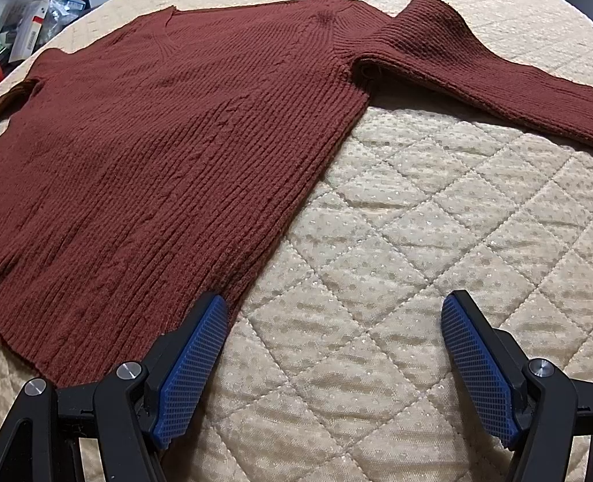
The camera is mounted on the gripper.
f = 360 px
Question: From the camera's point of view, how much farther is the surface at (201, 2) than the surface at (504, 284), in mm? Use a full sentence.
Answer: The depth gap between the surface at (504, 284) and the farther surface at (201, 2) is 275 millimeters.

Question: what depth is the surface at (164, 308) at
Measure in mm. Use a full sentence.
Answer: Measured from the camera, the surface at (164, 308) is 121 millimeters away.

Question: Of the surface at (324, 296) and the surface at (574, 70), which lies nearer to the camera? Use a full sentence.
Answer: Of the surface at (324, 296) and the surface at (574, 70), the lower depth value goes to the surface at (324, 296).

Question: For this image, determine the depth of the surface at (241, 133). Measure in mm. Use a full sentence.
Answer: Along the camera's viewing axis, the surface at (241, 133) is 174 millimeters out.

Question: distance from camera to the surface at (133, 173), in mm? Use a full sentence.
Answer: Seen from the camera, the surface at (133, 173) lies at a depth of 168 millimeters.

